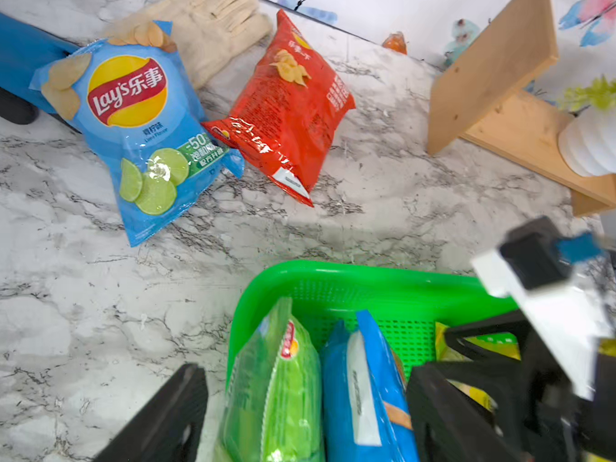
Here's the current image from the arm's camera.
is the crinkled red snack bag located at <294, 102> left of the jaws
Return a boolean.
True
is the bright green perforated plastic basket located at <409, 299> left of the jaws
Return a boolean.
False
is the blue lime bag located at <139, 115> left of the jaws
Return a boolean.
True
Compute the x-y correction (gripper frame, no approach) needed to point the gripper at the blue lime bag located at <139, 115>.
17.0 cm left, then 2.3 cm up.
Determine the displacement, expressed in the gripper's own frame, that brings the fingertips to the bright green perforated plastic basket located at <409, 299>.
13.0 cm right, then 18.4 cm down, then 23.1 cm forward.
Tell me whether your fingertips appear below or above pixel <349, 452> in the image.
Above.
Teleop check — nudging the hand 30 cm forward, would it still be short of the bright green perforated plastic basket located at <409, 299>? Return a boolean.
False
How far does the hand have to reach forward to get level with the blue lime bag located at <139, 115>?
25.6 cm.
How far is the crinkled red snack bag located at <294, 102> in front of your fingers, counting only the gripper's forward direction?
33.4 cm.
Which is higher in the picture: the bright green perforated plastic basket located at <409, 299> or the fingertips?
The bright green perforated plastic basket located at <409, 299>.
